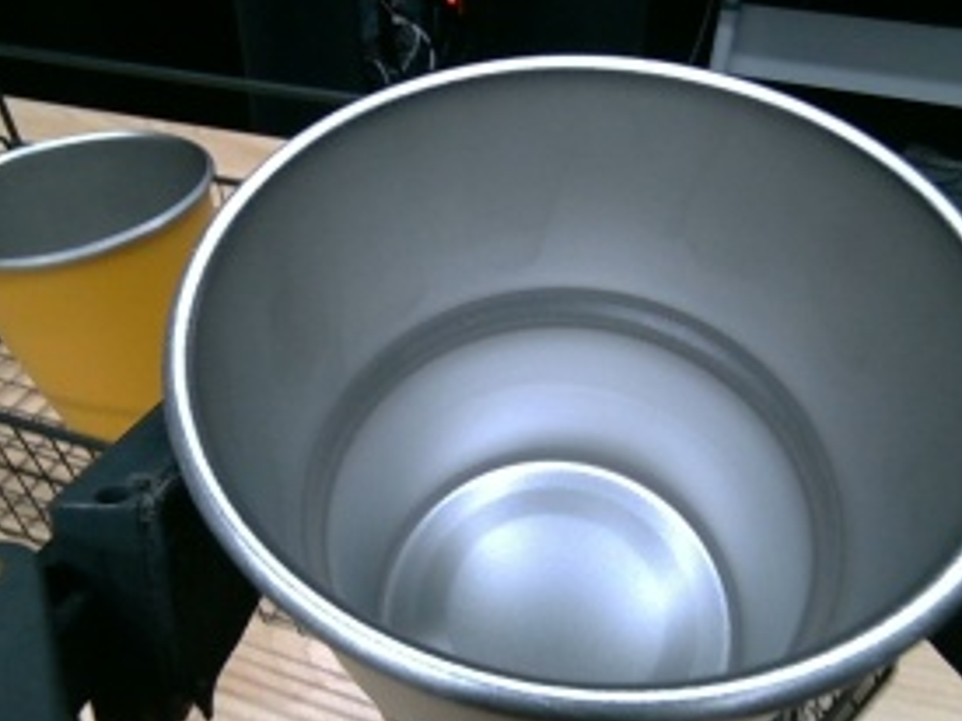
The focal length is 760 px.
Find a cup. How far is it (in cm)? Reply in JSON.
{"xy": [64, 229], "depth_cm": 26.8}
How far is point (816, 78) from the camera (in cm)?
156.4
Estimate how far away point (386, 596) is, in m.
0.12
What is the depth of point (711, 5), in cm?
174.4
